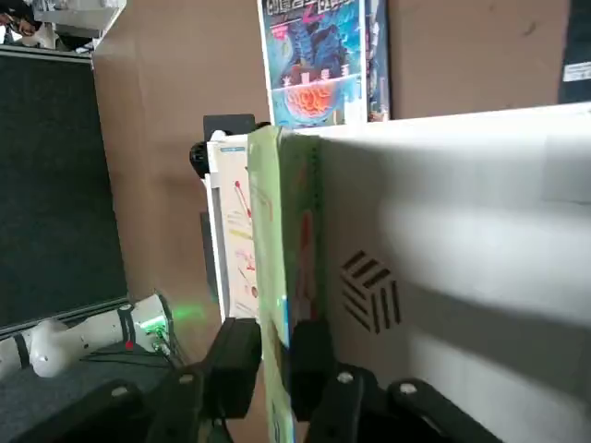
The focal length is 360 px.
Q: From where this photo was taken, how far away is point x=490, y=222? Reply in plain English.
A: Maybe 19.0 cm.
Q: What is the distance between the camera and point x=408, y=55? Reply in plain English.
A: The camera is 34.2 cm from point x=408, y=55.
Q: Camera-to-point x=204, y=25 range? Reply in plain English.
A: Maybe 66.8 cm.
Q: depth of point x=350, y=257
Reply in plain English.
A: It's roughly 28.7 cm from the lens.
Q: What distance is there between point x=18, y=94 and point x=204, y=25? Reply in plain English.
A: Somewhere around 127.4 cm.
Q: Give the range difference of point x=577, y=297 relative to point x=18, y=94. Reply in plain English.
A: Estimated -130.3 cm.
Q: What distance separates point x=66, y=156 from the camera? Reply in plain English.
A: Looks like 159.3 cm.
